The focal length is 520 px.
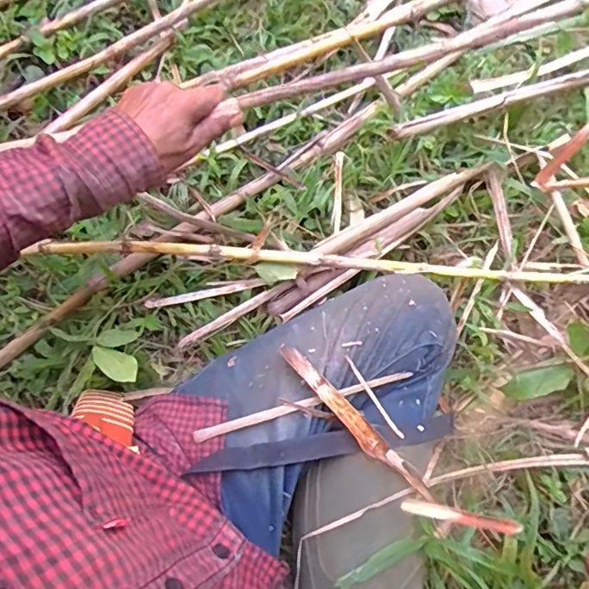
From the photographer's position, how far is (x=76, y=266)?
2.039ft

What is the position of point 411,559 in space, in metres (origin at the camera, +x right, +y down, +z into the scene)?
(0.125, 0.283, 0.557)

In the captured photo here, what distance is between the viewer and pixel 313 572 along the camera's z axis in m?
0.547

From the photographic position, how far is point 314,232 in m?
0.651

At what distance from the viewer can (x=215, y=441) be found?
0.522 meters

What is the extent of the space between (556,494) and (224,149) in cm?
56.4

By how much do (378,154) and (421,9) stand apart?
211 millimetres

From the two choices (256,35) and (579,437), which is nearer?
(579,437)

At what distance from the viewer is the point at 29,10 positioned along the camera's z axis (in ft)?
2.188

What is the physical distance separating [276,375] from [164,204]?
0.252 metres

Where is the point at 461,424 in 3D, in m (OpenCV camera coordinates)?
(0.195, 0.152, 0.606)

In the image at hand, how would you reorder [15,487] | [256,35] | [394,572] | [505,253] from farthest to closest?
[256,35] → [505,253] → [394,572] → [15,487]

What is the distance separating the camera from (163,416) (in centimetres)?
55.0

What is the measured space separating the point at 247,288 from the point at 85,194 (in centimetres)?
24.2

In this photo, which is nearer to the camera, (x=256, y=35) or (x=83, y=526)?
(x=83, y=526)

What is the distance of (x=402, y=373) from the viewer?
1.786 ft

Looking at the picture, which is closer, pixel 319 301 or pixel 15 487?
pixel 15 487

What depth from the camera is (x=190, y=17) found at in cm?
66.4

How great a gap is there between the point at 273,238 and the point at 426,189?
19.0 centimetres

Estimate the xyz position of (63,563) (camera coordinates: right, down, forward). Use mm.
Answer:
(-100, 117, 227)

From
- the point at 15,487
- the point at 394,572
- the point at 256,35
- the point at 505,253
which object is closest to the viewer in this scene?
the point at 15,487

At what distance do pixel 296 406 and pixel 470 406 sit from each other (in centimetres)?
23.1

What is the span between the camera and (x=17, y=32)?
2.135ft
